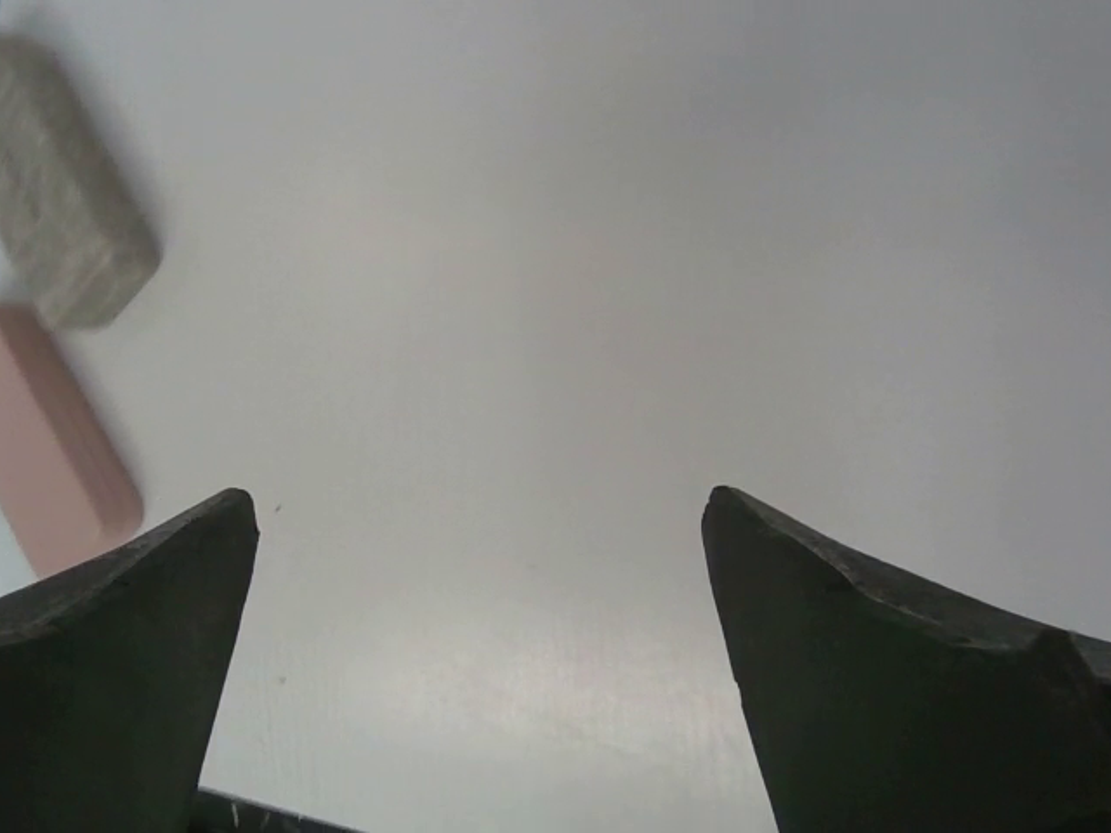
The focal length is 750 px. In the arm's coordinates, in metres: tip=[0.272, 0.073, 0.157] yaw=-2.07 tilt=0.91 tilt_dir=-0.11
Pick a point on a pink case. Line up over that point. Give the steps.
Pink case: pixel (39, 441)
Going straight down, the gripper lands at: (657, 435)
Error right in the picture ≈ -0.324 m
Error up in the picture ≈ -0.013 m
Picture right, in the arm's axes = (cos(yaw), sin(yaw)) = (cos(-2.07), sin(-2.07)) = (-0.479, -0.878)
Picture up, in the arm's axes = (-sin(yaw), cos(yaw)) = (0.878, -0.479)
Move = error right * picture right + error up * picture up = -0.324 * (-0.479, -0.878) + (-0.013) * (0.878, -0.479) = (0.144, 0.291) m
Goal = tip + move = (0.272, 0.073) + (0.144, 0.291) = (0.416, 0.364) m
Length of the move = sqrt(0.144^2 + 0.291^2) = 0.325 m
Lined up already (within 0.02 m)? 0.325 >= 0.02, so no
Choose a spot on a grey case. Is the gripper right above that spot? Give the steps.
Grey case: pixel (68, 221)
Going straight down, the gripper lands at: (657, 435)
Error right in the picture ≈ -0.287 m
Error up in the picture ≈ 0.100 m
Picture right, in the arm's axes = (cos(yaw), sin(yaw)) = (cos(-2.07), sin(-2.07)) = (-0.479, -0.878)
Picture up, in the arm's axes = (-sin(yaw), cos(yaw)) = (0.878, -0.479)
Move = error right * picture right + error up * picture up = -0.287 * (-0.479, -0.878) + 0.100 * (0.878, -0.479) = (0.225, 0.204) m
Goal = tip + move = (0.272, 0.073) + (0.225, 0.204) = (0.497, 0.277) m
Length of the move = sqrt(0.225^2 + 0.204^2) = 0.304 m
Lined up (within 0.02 m)? 0.304 >= 0.02, so no
